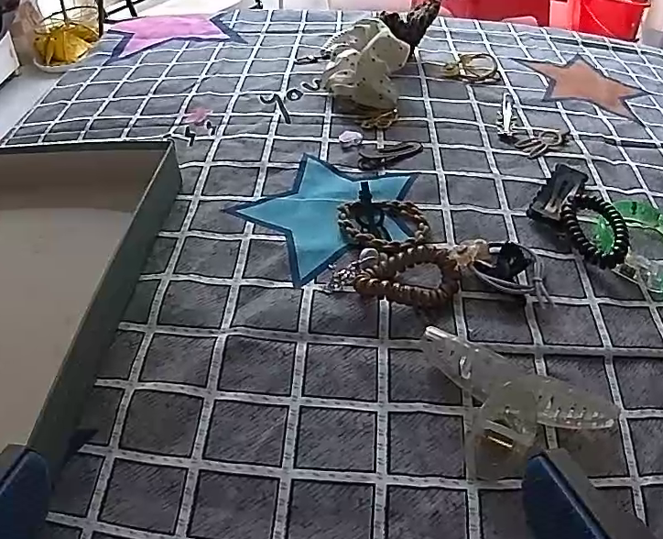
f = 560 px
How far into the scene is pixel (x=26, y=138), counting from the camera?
About 459mm from the camera.
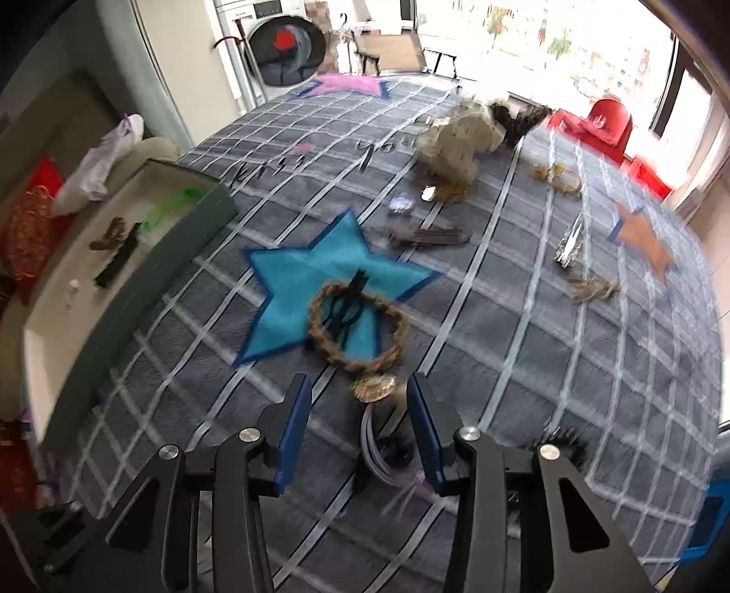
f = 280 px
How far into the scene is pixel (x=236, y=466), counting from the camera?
About 63mm from the camera.
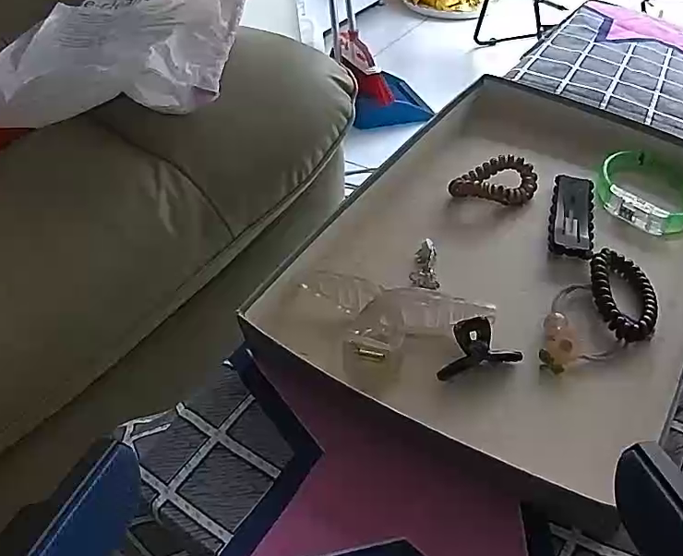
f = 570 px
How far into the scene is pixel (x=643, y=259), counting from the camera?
About 323mm from the camera.
